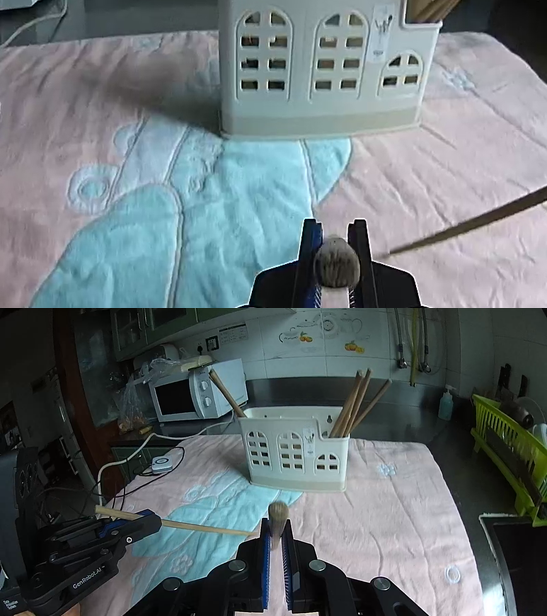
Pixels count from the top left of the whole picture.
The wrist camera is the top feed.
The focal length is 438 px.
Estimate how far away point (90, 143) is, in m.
0.35
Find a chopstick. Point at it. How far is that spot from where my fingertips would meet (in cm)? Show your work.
Where the fingertips would meet: at (337, 236), depth ≈ 13.1 cm
Chopstick: at (335, 263), depth ≈ 10.4 cm
Ahead = object depth − fingertip depth = 10.4 − 13.1 = -2.7 cm
Right of the fingertips ≈ 0.0 cm
Down from the fingertips ≈ 0.0 cm
Distance = √(ahead² + right² + down²) = √((-2.7)² + 0.0² + 0.0²) = 2.7 cm
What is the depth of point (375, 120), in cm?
40.6
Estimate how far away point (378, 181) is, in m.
0.35
